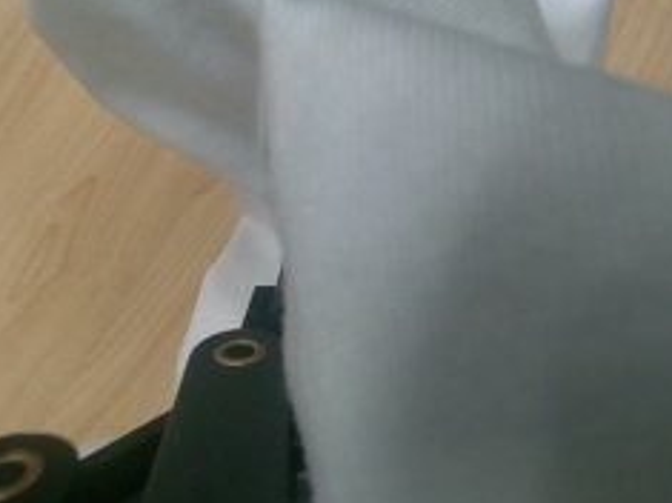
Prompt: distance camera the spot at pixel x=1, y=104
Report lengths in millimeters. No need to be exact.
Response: 296 millimeters

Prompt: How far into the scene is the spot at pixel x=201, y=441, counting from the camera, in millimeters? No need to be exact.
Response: 63 millimeters

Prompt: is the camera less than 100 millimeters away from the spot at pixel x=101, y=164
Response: nope

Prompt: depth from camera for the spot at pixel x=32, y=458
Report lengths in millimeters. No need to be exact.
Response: 64 millimeters

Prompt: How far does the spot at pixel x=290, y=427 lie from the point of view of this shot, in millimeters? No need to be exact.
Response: 67 millimeters

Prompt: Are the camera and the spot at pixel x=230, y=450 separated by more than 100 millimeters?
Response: nope

